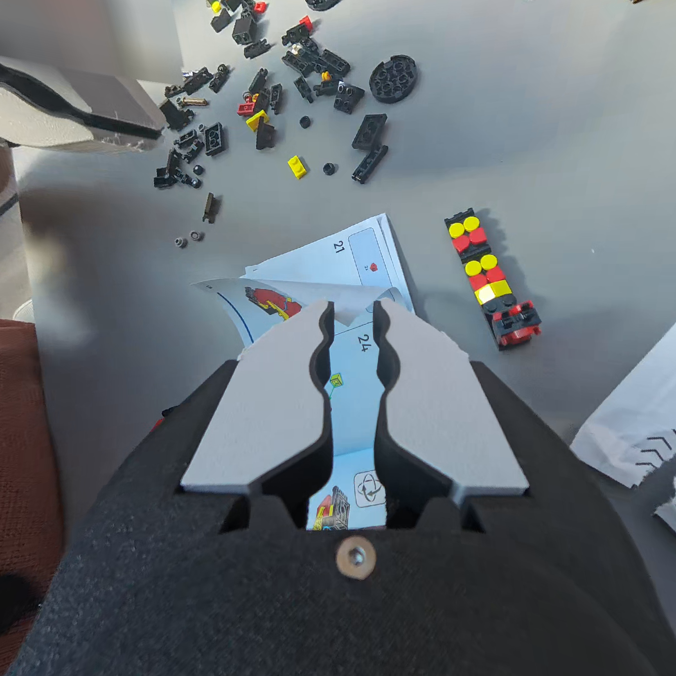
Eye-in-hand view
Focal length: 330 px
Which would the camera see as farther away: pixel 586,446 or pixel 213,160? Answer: pixel 213,160
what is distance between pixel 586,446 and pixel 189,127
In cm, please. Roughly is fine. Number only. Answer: 36
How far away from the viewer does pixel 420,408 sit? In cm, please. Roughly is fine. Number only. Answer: 8
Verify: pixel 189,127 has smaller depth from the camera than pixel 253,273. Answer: Nope
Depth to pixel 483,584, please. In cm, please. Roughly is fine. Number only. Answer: 5
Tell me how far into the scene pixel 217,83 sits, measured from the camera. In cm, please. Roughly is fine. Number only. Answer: 28
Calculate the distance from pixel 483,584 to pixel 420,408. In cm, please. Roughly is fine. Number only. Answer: 4
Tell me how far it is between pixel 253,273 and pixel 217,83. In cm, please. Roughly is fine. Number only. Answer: 18
